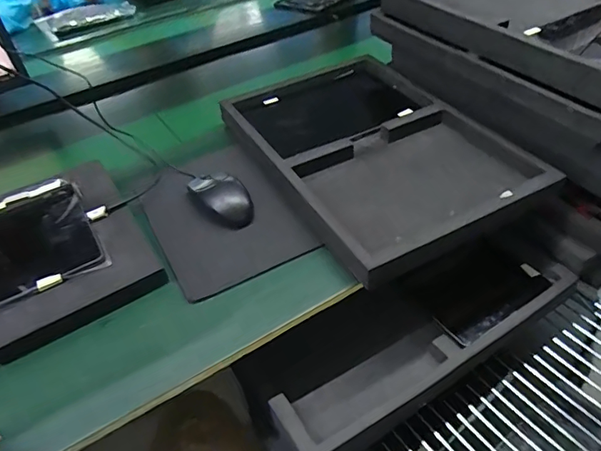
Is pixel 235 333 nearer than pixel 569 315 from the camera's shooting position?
Yes

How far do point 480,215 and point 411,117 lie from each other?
0.225m

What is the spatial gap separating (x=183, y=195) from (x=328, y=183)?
0.628ft

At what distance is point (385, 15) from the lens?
2.576 ft

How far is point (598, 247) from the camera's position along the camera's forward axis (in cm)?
59.9

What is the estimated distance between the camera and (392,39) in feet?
2.515

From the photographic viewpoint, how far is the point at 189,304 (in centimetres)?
51.6

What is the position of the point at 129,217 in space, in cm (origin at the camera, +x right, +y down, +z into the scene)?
(-21.2, -1.0, 59.5)

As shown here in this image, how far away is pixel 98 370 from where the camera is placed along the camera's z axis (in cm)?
46.0

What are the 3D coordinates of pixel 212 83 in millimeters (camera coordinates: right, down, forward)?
(-192, -308, 1043)

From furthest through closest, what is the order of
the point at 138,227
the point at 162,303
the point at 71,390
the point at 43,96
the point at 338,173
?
the point at 43,96 → the point at 338,173 → the point at 138,227 → the point at 162,303 → the point at 71,390

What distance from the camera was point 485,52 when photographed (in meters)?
0.661

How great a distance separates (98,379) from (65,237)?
184 mm

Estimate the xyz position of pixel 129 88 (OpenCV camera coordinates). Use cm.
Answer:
(-33.2, -26.7, 93.3)

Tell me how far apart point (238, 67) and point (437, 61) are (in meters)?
0.495

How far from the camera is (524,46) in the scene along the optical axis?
2.051 feet

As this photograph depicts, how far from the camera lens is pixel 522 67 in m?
0.631

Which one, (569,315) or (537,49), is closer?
(537,49)

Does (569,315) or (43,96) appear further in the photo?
(43,96)

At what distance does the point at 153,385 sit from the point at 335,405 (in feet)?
0.699

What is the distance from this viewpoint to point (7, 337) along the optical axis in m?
0.478

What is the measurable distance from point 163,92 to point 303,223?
54.7cm

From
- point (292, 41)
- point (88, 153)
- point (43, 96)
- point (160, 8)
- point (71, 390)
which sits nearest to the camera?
point (71, 390)
